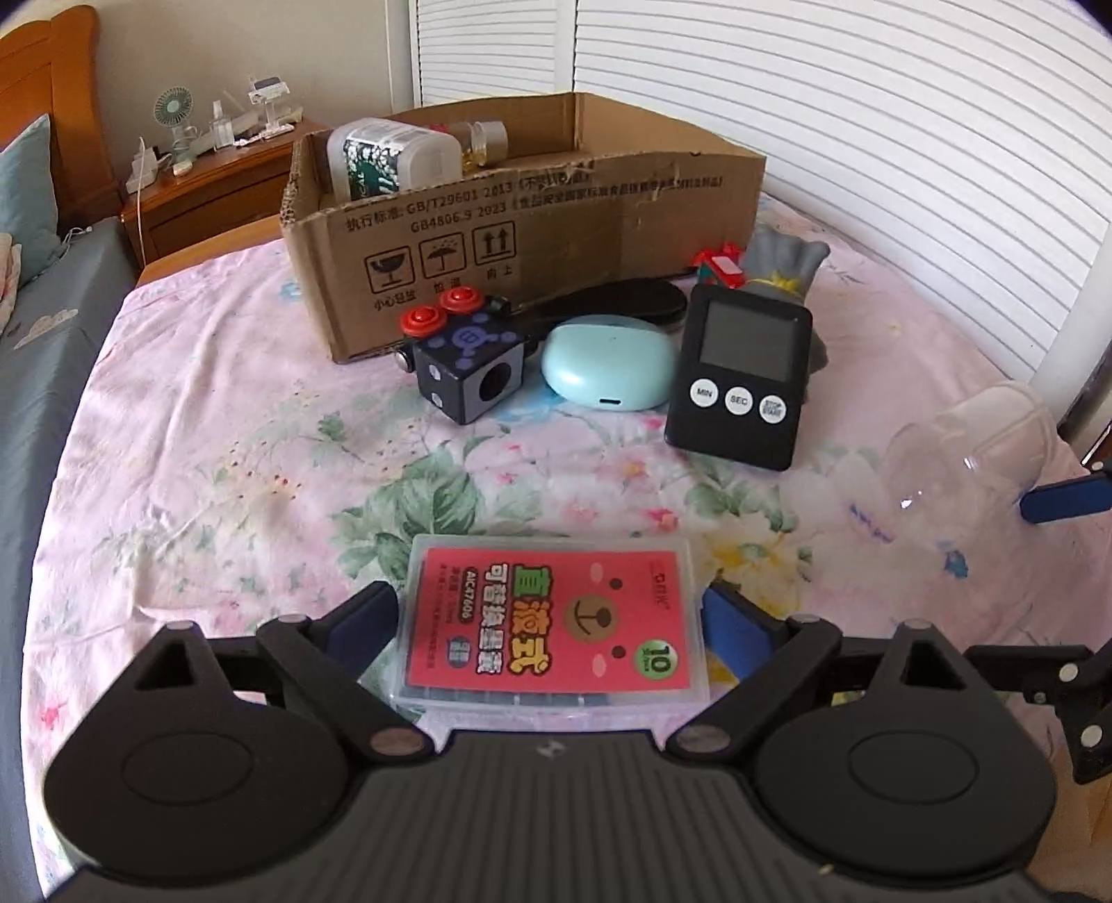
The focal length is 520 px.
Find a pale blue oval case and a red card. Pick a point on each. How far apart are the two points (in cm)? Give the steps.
Pale blue oval case: at (608, 362), depth: about 20.1 cm
Red card: at (515, 619), depth: about 14.2 cm
Difference in the image plane: about 9.1 cm
Depth difference = 20.1 - 14.2 = 5.9 cm
Total distance = sqrt(difference in the image plane^2 + depth difference^2) = sqrt(9.1^2 + 5.9^2) = 10.8 cm
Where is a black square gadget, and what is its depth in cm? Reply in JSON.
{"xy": [739, 387], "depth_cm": 19.0}
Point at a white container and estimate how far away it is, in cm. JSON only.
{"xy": [376, 158], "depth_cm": 24.0}
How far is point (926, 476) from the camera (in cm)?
18.9
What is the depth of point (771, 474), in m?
0.190
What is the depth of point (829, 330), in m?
0.257
